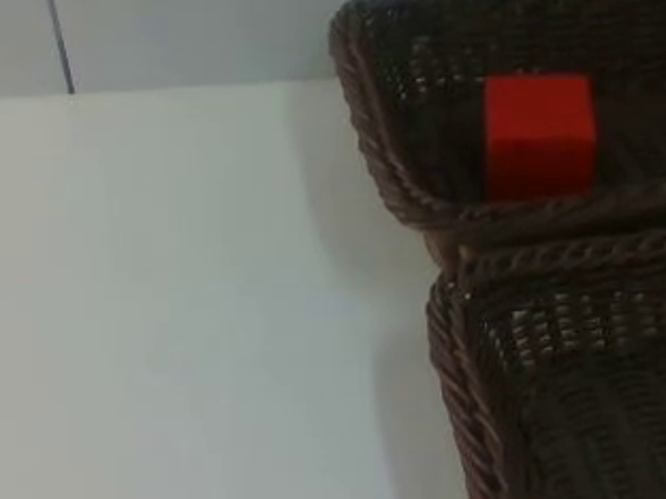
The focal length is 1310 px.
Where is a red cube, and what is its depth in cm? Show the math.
Pixel: (538, 116)
Endpoints: (485, 137), (594, 137)
Size in the image = 594 − 485 = 109 px
Physical size ≈ 5.0 cm
Depth = focal length × physical size ÷ size in the image = 1310 × 5.0 ÷ 109 = 60.1 cm
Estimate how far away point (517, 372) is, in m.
0.560
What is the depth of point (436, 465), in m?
0.549
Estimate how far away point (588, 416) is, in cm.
54.9
